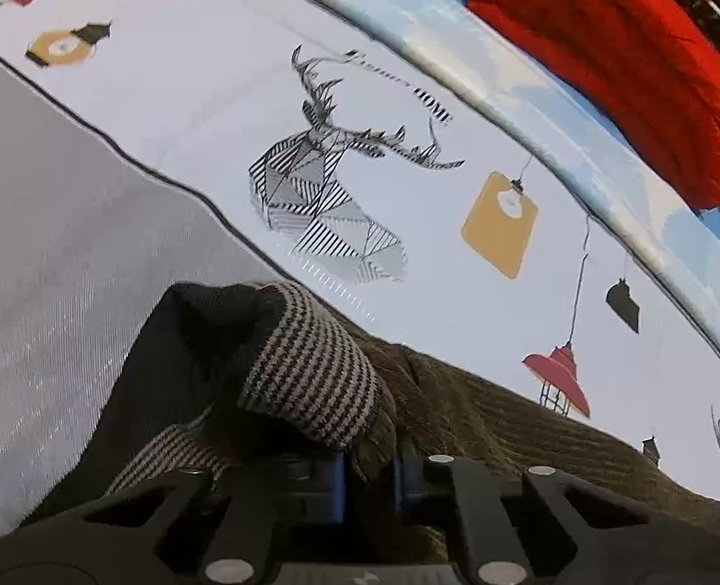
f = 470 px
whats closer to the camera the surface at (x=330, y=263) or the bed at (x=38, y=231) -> bed at (x=38, y=231)
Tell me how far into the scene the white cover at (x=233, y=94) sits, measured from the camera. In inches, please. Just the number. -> 12.7
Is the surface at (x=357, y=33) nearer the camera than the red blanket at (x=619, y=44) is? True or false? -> True.
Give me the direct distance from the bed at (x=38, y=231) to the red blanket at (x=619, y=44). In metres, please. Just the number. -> 0.742
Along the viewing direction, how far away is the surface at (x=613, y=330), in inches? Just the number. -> 15.6
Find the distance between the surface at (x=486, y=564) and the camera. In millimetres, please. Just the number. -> 59
